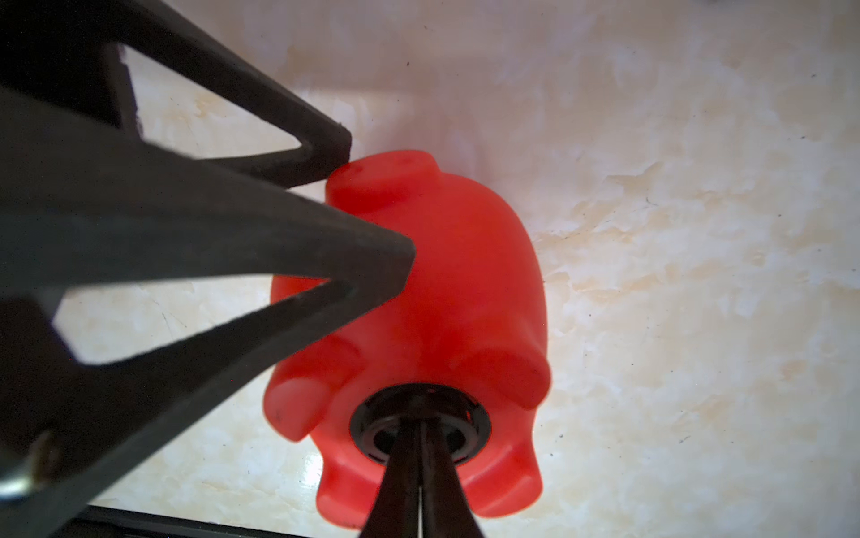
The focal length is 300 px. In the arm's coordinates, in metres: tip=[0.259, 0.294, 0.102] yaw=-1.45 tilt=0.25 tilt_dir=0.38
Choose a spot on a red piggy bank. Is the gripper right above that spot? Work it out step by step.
Red piggy bank: at (458, 333)
Going straight down, the gripper lands at: (431, 311)
Offset right in the image ≈ 0.011 m
Offset up in the image ≈ 0.037 m, after correcting for the viewing angle (in raw pixels, the point is below the landing spot)
Image right, in the arm's axes = (cos(yaw), sin(yaw)) = (cos(-1.45), sin(-1.45)) = (0.121, -0.993)
Image up, in the arm's axes = (-sin(yaw), cos(yaw)) = (0.993, 0.121)
Move = offset right * image right + offset up * image up = 0.011 * (0.121, -0.993) + 0.037 * (0.993, 0.121) = (0.038, -0.006) m
Target = tip + move = (0.259, 0.294) + (0.038, -0.006) = (0.297, 0.288) m
Length of the move = sqrt(0.038^2 + (-0.006)^2) = 0.038 m
Lined up (within 0.02 m)? 0.038 >= 0.02, so no
